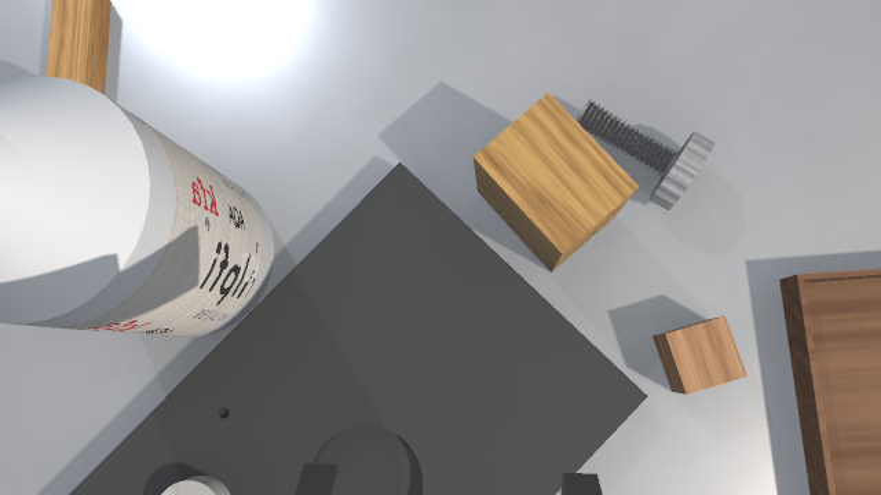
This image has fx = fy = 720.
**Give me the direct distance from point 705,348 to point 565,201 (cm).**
7.2

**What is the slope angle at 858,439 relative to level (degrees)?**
0

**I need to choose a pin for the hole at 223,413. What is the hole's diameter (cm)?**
0.4

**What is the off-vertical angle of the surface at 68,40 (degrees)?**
90

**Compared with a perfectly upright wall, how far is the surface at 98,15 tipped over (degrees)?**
0

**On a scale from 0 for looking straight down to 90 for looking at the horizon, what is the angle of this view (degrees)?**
10

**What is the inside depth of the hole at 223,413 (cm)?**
0.3

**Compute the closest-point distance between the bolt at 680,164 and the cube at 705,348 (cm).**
4.1

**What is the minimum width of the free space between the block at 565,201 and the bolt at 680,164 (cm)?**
0.9

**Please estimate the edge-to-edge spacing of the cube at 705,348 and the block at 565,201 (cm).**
4.2

